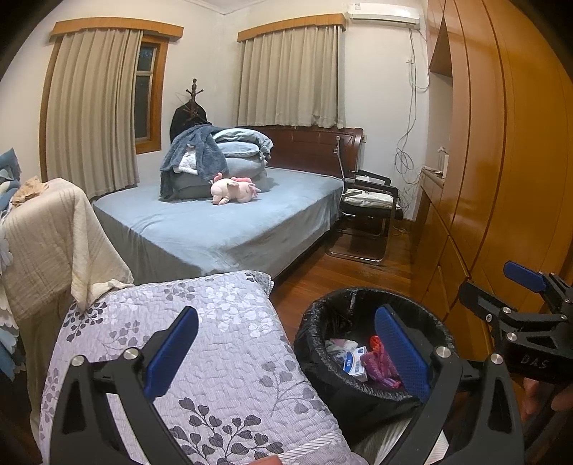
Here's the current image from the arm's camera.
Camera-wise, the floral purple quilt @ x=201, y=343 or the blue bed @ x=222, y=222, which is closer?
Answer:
The floral purple quilt.
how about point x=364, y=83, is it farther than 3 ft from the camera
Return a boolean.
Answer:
True
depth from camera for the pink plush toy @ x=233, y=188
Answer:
~4.3 ft.
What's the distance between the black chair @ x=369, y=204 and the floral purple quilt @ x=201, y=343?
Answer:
~4.7 ft.
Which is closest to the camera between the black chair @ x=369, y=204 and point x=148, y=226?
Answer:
Point x=148, y=226.
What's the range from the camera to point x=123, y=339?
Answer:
~1.1 ft.
